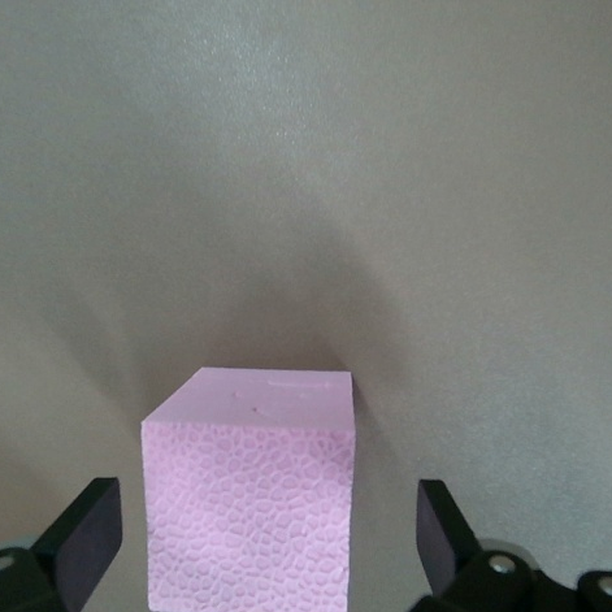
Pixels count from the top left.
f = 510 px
### What's the distance between the gripper's fingertips and the pink block at (248, 448)?
1.4 inches in a straight line.

